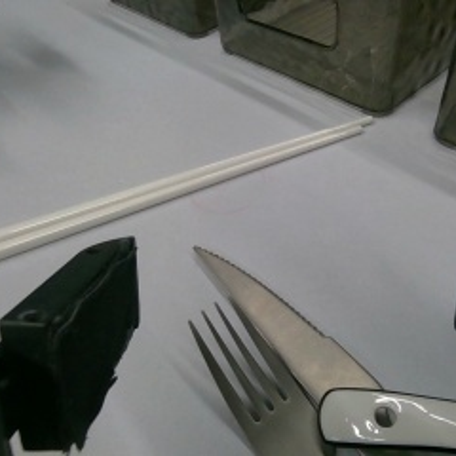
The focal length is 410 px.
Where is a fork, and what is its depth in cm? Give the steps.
Location: (274, 413)
Opposite edges: (228, 406), (288, 370)
Size in pixels = sqrt((288 - 228)^2 + (406 - 370)^2) = 70 px
Real size: about 2.4 cm
Distance from the camera = focal length * real size / size in pixels = 410 * 2.4 / 70 = 14.1 cm
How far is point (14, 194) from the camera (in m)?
0.230
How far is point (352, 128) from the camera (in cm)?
23.5
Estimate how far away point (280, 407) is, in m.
0.137
